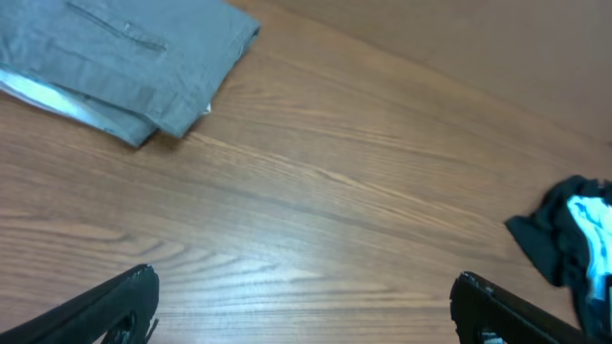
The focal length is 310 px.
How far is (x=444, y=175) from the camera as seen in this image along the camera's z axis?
597mm

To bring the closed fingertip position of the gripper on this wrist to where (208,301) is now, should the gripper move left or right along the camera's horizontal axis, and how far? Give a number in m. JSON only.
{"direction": "left", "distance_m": 0.112}

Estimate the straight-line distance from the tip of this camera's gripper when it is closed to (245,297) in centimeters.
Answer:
30.9

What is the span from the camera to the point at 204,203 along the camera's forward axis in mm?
406

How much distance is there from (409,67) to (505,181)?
329 millimetres

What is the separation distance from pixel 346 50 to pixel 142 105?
44.7 centimetres

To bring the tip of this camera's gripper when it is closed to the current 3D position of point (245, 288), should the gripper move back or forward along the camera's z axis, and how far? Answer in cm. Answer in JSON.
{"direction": "forward", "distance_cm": 28.1}

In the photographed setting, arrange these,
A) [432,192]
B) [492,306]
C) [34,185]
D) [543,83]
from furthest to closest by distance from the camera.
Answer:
[543,83] → [432,192] → [34,185] → [492,306]

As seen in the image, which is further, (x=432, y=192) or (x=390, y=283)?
(x=432, y=192)

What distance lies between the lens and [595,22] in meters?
0.611

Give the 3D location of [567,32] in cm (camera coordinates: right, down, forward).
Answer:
(53.7, -28.9, 63.4)

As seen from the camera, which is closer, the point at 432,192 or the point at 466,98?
the point at 432,192

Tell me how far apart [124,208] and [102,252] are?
0.054 meters

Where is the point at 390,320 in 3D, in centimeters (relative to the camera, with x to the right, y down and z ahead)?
(11.5, 20.3, 42.5)

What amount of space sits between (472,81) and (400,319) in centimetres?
61.8

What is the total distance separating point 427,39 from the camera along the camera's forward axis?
685 millimetres

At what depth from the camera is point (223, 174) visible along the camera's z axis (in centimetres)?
43.4

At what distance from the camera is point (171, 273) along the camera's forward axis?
1.167 ft

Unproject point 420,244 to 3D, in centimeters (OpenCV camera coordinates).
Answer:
(18.3, 11.5, 50.3)

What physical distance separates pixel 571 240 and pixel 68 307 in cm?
78.2

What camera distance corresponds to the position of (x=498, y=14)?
0.618 metres

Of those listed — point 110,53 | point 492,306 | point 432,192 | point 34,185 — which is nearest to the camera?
point 492,306

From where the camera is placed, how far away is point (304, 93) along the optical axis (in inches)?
22.17

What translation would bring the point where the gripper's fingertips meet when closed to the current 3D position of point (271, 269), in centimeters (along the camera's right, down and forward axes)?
(-4.5, 9.1, 30.3)

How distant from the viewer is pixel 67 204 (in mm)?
348

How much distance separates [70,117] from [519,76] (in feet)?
2.942

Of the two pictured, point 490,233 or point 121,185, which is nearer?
point 121,185
